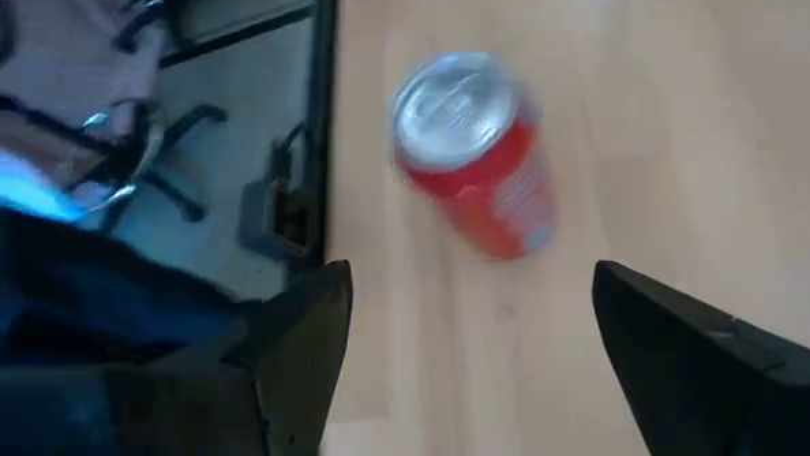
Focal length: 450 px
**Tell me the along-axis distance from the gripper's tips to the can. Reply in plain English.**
About 7.5 cm.

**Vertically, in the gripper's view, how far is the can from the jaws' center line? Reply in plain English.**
A correction of 1.5 cm up.

